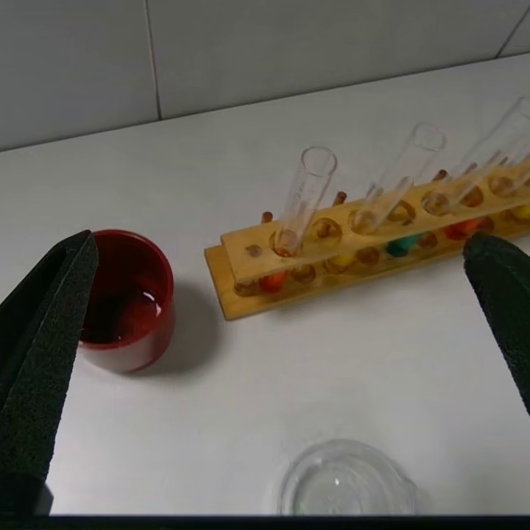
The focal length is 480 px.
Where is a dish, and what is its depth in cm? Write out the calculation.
Location: (344, 489)
Opposite edges: (283, 477), (408, 477)
Size in pixels = 408 - 283 = 125 px
Physical size ≈ 9.3 cm
Depth = focal length * physical size / size in pixels = 480 * 9.3 / 125 = 35.7 cm
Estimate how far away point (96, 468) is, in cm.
33.8
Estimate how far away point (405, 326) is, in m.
0.40
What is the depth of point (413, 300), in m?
0.41
